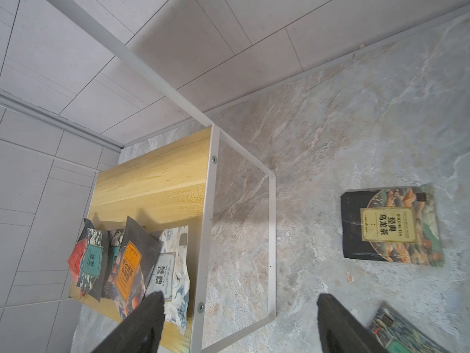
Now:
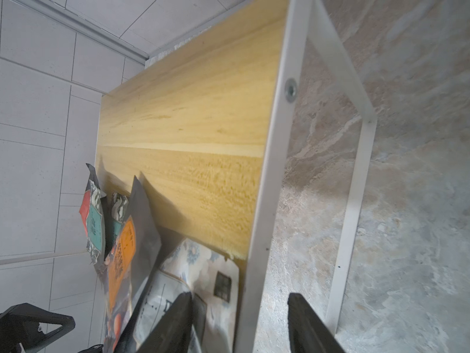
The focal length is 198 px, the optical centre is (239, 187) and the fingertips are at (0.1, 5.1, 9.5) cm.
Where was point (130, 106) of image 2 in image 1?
[130, 174]
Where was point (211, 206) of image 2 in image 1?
[185, 209]
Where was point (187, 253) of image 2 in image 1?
[166, 236]
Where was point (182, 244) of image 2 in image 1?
[162, 234]
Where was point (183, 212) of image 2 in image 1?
[170, 218]
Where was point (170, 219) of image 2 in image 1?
[162, 224]
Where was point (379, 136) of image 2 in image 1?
[278, 184]
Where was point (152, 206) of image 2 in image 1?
[146, 225]
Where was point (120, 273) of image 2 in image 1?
[131, 274]
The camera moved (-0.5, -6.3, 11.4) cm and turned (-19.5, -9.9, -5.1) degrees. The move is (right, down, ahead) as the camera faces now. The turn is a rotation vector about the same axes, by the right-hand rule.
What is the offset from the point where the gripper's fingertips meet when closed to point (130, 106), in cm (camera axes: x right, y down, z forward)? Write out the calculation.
In image 1: (130, 174)
Lens distortion: small
With the camera's turn undone = (130, 174) rotated by (19.5, 9.9, 5.1) degrees = (168, 97)
Shift in x = 168 - 130 = 38 px
Pixels from centre = 168 - 239 = -71 px
Depth = (focal length · move right - pixels from centre · move ahead) / shift = (198 · (-0.5) - (-71) · 11.4) / 38 = (-99 - (-809.4)) / 38 = 710.4 / 38 = 18.7 cm
Right of the camera ≈ -10.2 cm
Down from the camera ≈ -7.2 cm
From the fingertips = (right, down, depth) - fingertips = (-10.2, -7.2, 18.7) - (0.1, 5.1, 9.5) = (-10.3, -12.3, 9.2) cm
Between the fingers? no
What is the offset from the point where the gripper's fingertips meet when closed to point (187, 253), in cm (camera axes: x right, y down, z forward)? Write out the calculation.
In image 1: (166, 236)
Lens distortion: small
With the camera's turn undone = (166, 236) rotated by (19.5, 9.9, 5.1) degrees = (203, 162)
Shift in y = 162 - 253 = -91 px
Pixels from centre = 162 - 187 = -25 px
Depth = (focal length · move down - pixels from centre · move ahead) / shift = (198 · (-6.3) - (-25) · 11.4) / (-91) = (-1247.4 - (-285)) / (-91) = -962.4 / (-91) = 10.6 cm
Right of the camera ≈ -2.7 cm
Down from the camera ≈ 3.2 cm
From the fingertips = (right, down, depth) - fingertips = (-2.7, 3.2, 10.6) - (0.1, 5.1, 9.5) = (-2.8, -1.9, 1.1) cm
Between the fingers? no
